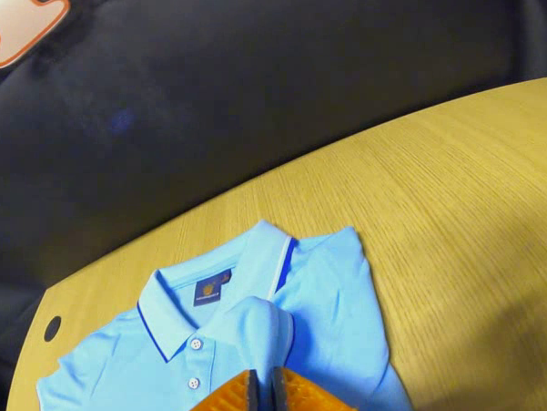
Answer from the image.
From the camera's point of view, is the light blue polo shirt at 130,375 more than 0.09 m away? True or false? true
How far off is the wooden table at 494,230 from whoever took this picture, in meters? ~0.161 m
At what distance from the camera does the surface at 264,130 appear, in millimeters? ~320 mm
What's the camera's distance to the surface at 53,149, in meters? ~0.272 m
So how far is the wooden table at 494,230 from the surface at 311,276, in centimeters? ~14.0 cm
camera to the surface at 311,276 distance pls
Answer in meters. ~0.196 m
